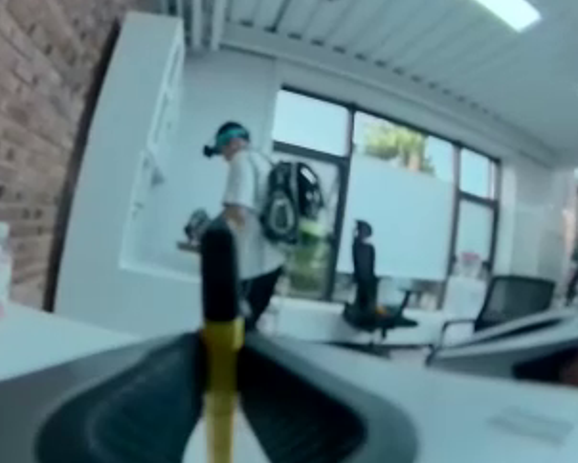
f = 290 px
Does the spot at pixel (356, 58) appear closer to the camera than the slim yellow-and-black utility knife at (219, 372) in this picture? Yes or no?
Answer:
No
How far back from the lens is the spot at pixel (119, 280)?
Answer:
Around 100.1 cm
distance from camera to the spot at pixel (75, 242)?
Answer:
Around 93.4 cm
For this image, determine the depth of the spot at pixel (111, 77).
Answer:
Around 94.3 cm
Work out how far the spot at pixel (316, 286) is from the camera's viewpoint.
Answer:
Around 304.1 cm
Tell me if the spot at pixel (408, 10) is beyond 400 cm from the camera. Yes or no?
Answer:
No
